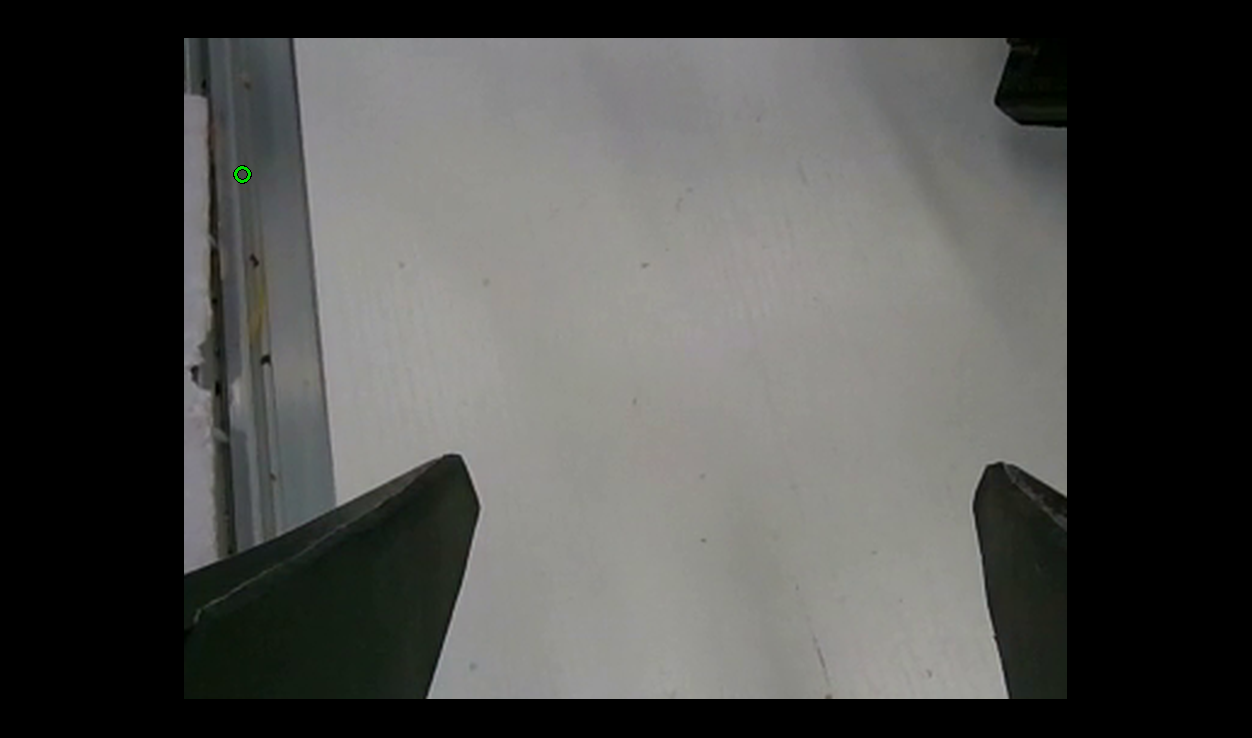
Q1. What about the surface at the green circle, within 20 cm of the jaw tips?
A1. no

